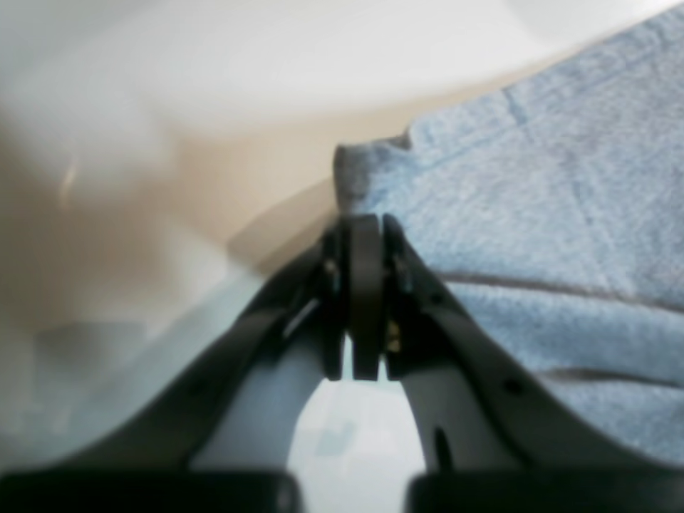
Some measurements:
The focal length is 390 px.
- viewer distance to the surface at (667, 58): 21.1 cm
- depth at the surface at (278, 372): 8.0 cm
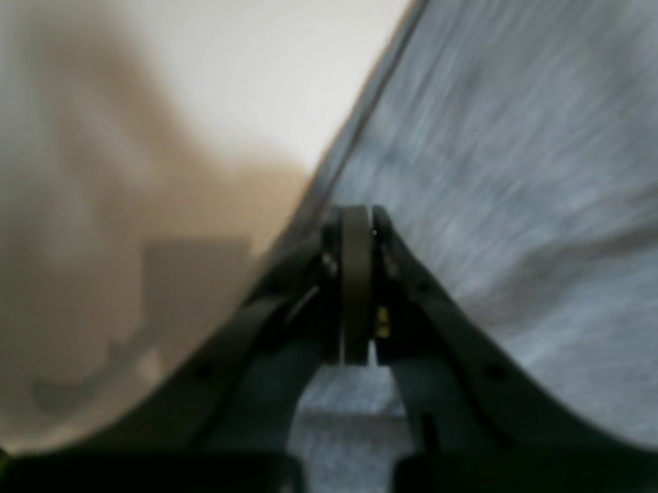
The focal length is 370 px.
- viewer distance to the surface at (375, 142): 15.8 cm
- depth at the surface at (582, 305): 14.4 cm
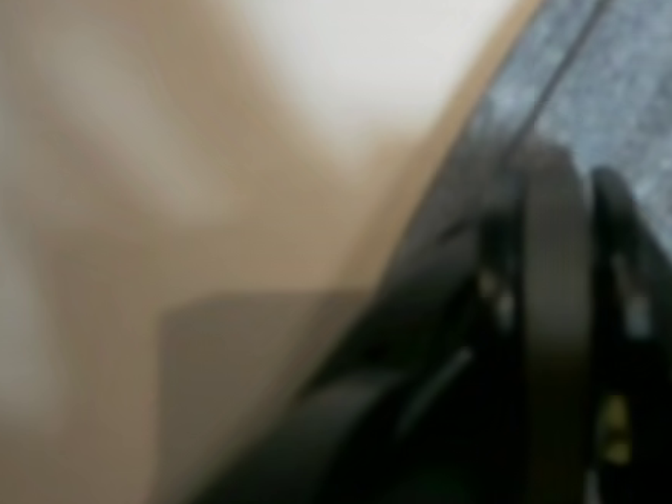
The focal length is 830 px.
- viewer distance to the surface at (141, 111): 14.4 cm
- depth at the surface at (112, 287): 14.6 cm
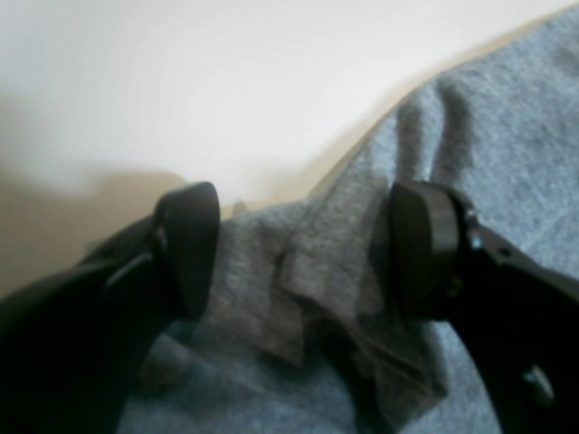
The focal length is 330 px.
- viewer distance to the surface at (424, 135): 11.6 cm
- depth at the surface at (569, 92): 12.7 cm
